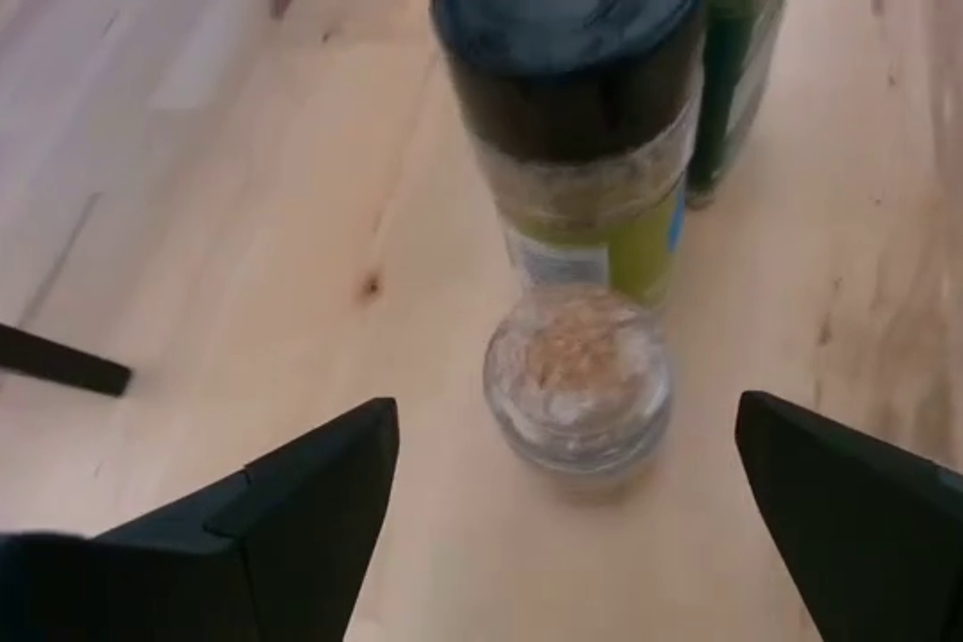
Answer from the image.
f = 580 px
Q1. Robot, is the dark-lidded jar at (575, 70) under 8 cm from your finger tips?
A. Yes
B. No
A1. A. Yes

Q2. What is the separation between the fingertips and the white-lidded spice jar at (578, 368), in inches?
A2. 0.5 in

